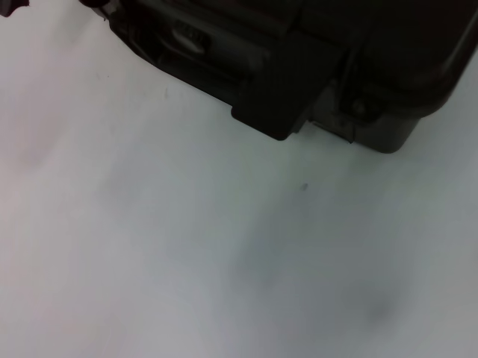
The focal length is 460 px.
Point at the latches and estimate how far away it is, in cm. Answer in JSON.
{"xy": [273, 104], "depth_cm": 17.5}
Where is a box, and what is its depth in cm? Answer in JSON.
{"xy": [374, 82], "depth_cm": 19.2}
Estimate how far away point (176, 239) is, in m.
0.295
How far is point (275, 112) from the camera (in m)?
0.174
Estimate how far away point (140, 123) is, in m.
0.308
